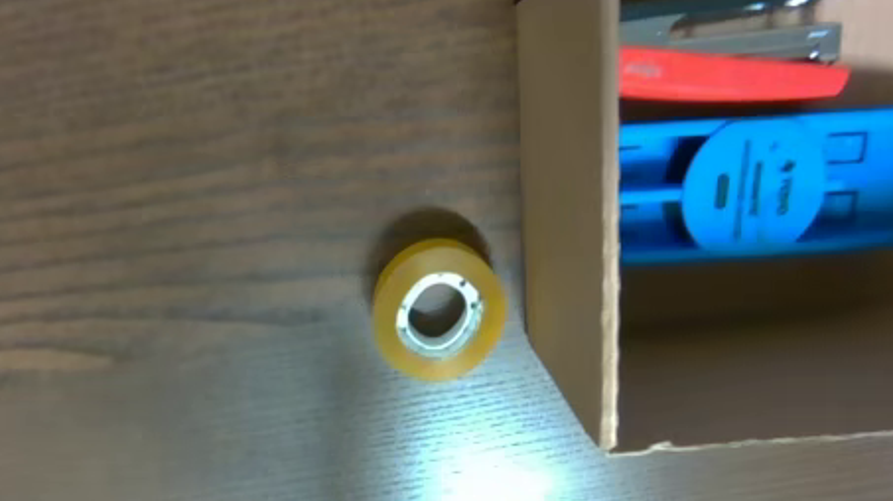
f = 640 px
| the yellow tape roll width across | 2.2 inches |
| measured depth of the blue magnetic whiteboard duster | 9.3 inches |
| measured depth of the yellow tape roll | 9.9 inches |
